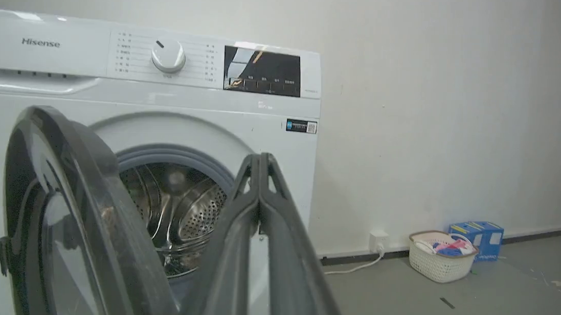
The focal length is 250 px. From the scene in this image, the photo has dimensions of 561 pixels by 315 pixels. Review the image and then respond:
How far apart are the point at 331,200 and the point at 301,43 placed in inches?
28.27

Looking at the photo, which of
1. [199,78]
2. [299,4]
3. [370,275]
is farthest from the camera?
[370,275]

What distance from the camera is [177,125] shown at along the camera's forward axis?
43.3 cm

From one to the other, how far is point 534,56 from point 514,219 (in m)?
0.981

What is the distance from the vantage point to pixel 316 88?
1.613ft

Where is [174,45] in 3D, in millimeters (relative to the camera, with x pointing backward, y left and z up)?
(-396, 178, 188)

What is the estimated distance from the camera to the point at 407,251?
141.4cm

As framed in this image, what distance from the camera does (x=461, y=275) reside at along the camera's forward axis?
124.1 cm

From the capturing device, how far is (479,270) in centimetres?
133.9

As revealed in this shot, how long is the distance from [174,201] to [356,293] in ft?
2.787

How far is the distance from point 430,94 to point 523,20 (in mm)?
720

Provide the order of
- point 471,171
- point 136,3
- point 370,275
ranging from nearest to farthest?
point 136,3
point 370,275
point 471,171

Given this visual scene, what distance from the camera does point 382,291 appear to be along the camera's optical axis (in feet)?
3.693

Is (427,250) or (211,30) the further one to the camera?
(427,250)

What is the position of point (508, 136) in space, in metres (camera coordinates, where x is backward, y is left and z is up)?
(-1.430, -1.278, 0.121)

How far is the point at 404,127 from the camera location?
48.43 inches

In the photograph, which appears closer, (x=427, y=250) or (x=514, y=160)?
(x=427, y=250)

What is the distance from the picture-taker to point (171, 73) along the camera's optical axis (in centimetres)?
40.5

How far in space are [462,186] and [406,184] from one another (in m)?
0.373

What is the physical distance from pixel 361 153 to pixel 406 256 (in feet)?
2.224

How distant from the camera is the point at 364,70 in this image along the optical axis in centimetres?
111.1

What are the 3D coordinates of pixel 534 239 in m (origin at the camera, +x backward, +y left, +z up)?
(-1.723, -1.720, -0.555)
